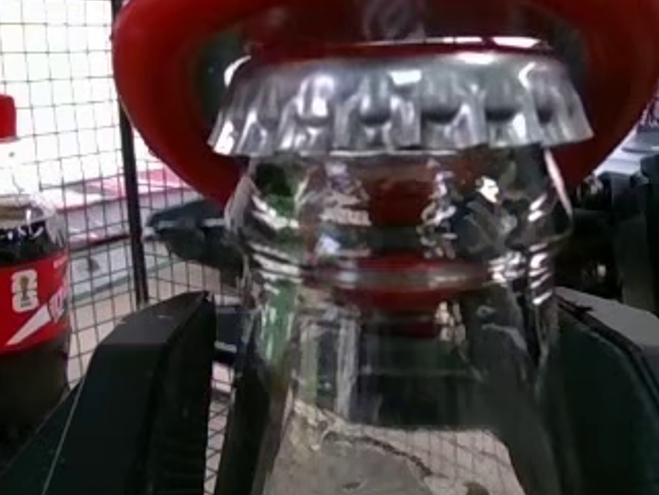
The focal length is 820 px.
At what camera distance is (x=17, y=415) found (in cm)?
32.9

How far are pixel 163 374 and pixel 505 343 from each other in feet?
0.10

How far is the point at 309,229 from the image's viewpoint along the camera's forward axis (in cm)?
7.2

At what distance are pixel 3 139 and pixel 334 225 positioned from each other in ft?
0.84

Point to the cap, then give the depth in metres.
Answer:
(400, 106), 0.067 metres

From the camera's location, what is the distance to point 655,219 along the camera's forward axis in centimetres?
13.5

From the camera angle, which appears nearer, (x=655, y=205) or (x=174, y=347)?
(x=174, y=347)

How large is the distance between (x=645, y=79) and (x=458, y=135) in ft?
0.06

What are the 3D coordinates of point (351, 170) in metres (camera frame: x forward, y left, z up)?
(0.069, -0.002, 0.006)

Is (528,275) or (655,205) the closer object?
(528,275)

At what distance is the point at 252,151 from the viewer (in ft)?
0.24

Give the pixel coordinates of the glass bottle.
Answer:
(392, 467)

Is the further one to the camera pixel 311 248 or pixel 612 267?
pixel 612 267

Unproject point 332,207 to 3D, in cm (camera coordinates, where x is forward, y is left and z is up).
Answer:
(7.1, 0.0, 0.3)

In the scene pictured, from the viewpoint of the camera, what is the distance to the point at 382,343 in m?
0.07

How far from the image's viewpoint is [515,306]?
7.5 centimetres

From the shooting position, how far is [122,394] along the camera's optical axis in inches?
2.87

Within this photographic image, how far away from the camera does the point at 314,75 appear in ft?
0.22
